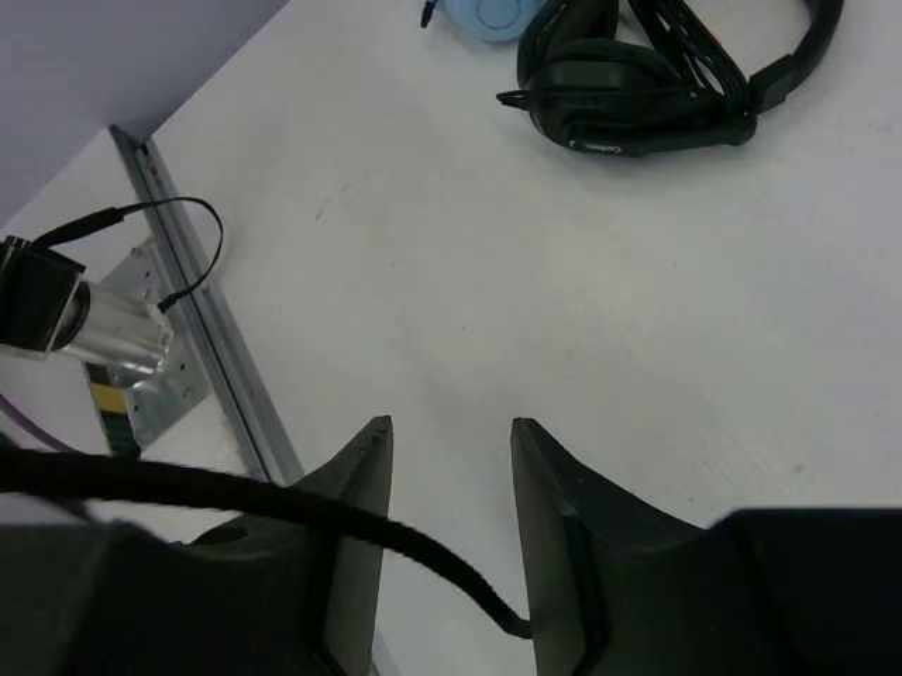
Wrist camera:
L/R offset from the fingertips to the headphones at pixel (596,92) ... Right 9 cm
the headphones at pixel (596,92) along-axis offset from the gripper tips ... 26 cm
